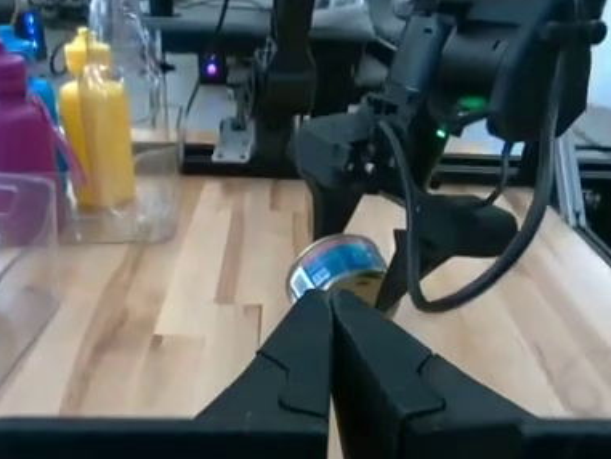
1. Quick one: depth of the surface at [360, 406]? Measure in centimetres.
It's roughly 8.0 centimetres from the lens.
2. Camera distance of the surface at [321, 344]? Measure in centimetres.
Somewhere near 7.9 centimetres.
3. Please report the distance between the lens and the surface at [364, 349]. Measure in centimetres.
Somewhere near 7.9 centimetres.
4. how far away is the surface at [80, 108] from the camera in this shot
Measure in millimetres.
Its depth is about 504 millimetres.
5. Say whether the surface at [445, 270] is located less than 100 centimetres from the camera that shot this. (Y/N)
Y
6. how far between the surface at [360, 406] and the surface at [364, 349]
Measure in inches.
Estimated: 0.4 inches.
